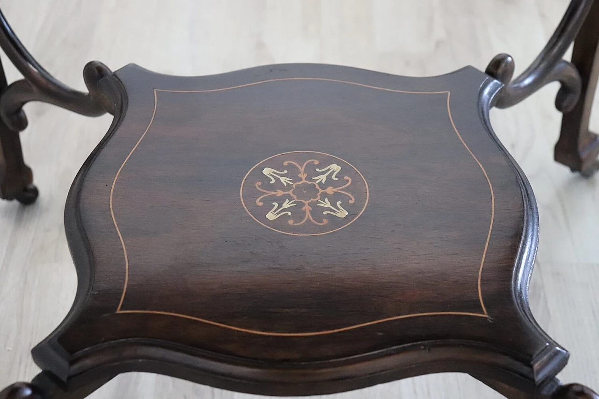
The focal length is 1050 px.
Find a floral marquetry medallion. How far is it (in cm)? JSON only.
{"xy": [305, 193], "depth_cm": 78.0}
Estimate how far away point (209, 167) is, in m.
0.800
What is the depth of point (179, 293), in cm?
71.7
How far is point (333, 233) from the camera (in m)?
0.751
